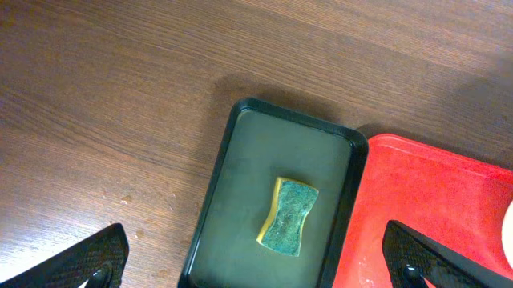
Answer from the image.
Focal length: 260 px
Which sideways move, left or right, gets the gripper away from the red tray near (430, 188)?
A) left
B) right
=> A
Which way, left or right, should the sponge be dragged across the image to reach the red tray near (430, 188)?
A) right
B) left
=> A
gripper goes 14 cm forward, fingertips short of the sponge?
A) Yes
B) No
=> A
